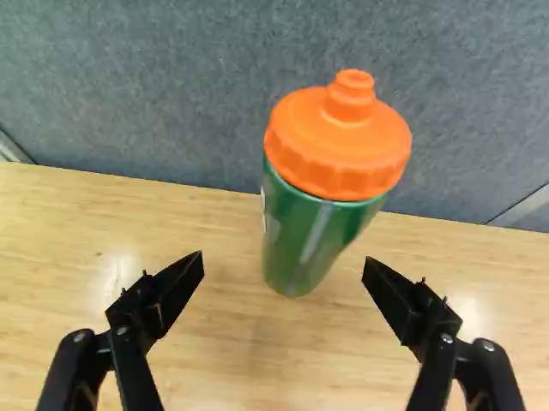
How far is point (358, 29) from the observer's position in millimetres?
173

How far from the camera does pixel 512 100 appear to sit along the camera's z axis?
201 millimetres

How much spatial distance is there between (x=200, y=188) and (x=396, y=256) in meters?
0.304

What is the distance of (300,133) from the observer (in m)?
0.083

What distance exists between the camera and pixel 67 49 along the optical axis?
20.0 cm

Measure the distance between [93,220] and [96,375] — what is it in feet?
0.818

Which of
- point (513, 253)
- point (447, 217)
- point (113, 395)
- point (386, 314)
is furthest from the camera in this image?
point (447, 217)

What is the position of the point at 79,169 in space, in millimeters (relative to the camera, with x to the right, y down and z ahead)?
(-351, -77, 347)

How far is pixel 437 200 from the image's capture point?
1.090ft

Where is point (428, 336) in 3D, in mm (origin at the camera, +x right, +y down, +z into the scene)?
(76, 65, 105)

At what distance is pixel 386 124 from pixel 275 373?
229mm

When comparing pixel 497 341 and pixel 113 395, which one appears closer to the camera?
pixel 113 395

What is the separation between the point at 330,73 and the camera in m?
0.202

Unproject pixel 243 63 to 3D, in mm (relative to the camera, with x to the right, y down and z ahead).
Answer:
(-39, -150, 202)

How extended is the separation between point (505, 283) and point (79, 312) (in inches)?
20.56

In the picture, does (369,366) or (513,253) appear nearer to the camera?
(369,366)

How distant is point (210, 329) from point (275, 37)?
0.956ft

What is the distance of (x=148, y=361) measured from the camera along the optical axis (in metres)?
0.194

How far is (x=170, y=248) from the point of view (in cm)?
26.0

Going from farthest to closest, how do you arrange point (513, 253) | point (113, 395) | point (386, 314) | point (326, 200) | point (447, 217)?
point (447, 217) → point (513, 253) → point (113, 395) → point (386, 314) → point (326, 200)

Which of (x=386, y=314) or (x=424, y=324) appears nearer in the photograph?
(x=424, y=324)

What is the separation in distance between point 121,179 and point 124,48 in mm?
188

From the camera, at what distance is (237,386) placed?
0.189 metres
